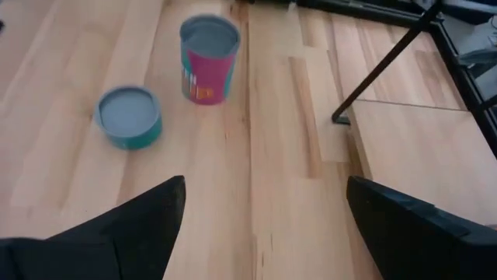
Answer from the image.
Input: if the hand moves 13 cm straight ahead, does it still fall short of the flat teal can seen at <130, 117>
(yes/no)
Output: yes
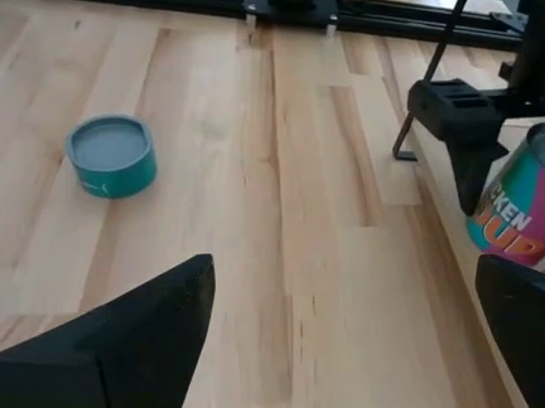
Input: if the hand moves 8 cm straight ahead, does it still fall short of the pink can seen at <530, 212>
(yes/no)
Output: yes
